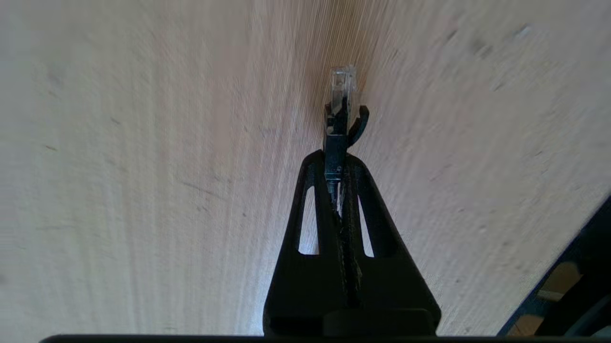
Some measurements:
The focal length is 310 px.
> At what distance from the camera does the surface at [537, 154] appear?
Approx. 12.0 centimeters.
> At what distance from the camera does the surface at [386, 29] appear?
Approx. 10.3 centimeters.
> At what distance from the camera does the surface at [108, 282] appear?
Approx. 18.4 centimeters.
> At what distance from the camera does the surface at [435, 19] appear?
Approx. 10.1 centimeters.
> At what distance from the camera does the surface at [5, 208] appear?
Approx. 16.6 centimeters.
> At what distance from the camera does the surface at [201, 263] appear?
Approx. 16.7 centimeters.
